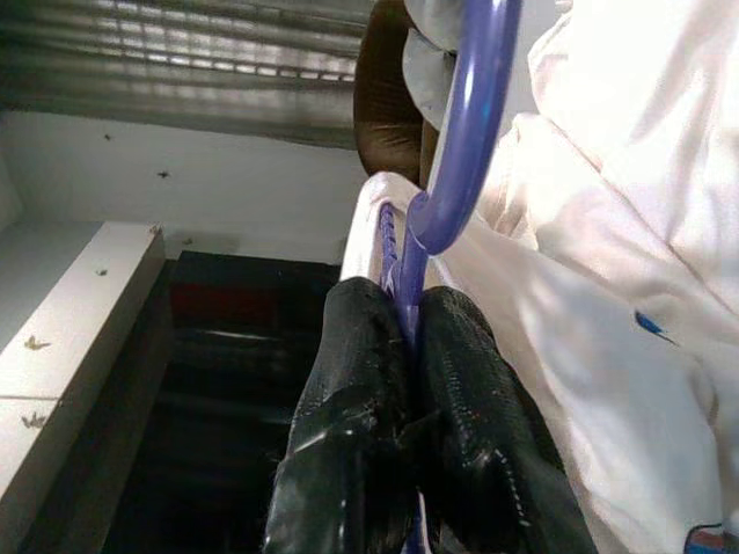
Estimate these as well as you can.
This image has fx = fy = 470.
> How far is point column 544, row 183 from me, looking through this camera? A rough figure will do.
10 in
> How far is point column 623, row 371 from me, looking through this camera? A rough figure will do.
7 in
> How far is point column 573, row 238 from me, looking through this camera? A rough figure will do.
9 in
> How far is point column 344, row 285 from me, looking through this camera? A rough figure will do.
3 in
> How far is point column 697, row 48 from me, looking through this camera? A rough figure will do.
7 in
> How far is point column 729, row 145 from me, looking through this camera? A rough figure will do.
7 in
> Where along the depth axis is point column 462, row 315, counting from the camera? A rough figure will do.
3 in
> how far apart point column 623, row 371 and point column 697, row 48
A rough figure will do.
5 in
